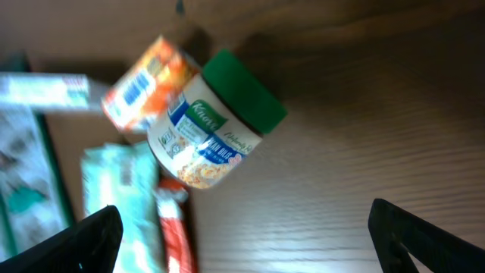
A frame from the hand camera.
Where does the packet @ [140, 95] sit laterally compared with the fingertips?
2.9 in to the left.
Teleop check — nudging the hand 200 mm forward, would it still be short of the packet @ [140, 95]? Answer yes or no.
No.
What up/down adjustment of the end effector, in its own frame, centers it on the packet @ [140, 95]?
0.9 in up.
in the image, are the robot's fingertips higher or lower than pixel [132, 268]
Higher.
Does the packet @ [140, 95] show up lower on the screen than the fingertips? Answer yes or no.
No.
